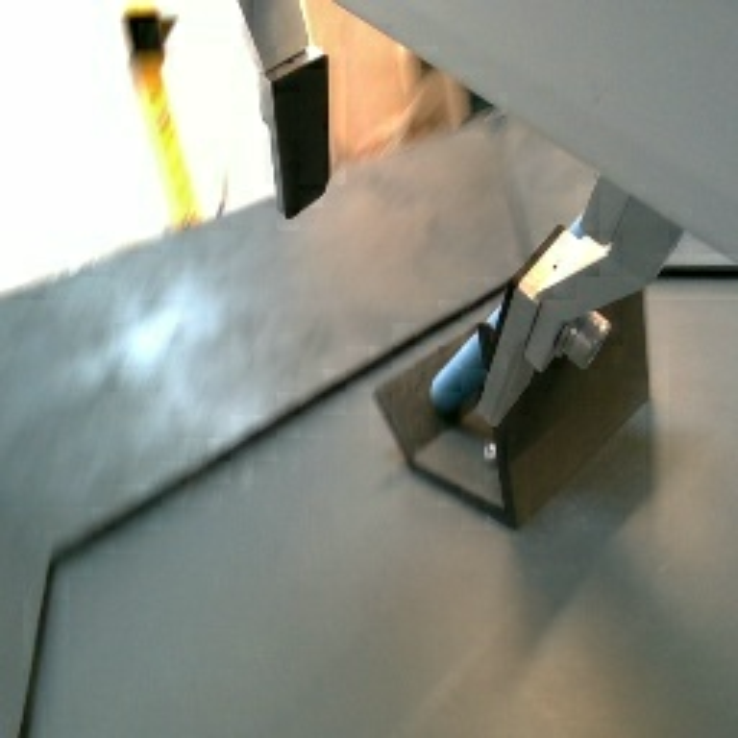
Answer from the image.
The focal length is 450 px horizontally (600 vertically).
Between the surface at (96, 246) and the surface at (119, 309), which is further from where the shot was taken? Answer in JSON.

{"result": "surface at (96, 246)"}

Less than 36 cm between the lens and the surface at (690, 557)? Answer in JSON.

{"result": true}

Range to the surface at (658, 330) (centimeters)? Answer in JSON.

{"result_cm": 31.8}

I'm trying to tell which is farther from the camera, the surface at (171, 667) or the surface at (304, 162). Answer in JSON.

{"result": "surface at (171, 667)"}

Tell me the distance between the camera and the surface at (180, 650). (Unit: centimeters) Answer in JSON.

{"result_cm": 21.0}

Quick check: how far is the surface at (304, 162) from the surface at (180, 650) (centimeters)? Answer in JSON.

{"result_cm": 17.5}

